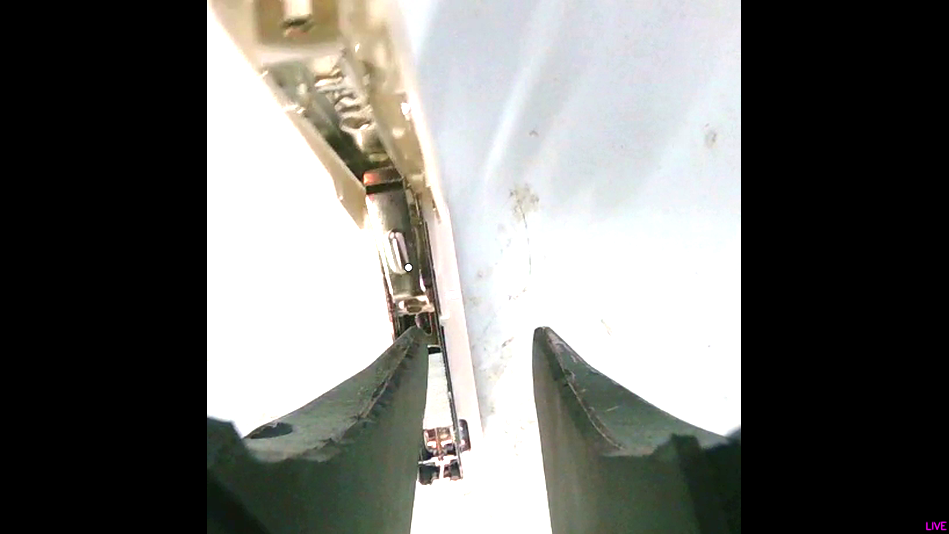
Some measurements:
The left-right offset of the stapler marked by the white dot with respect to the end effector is 0.02 m left.
